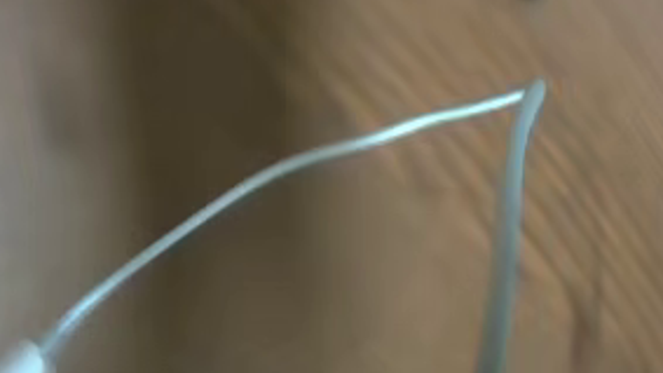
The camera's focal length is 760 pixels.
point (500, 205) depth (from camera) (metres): 0.381
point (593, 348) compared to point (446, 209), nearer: point (446, 209)
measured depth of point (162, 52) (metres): 0.288
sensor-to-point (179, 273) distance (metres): 0.311
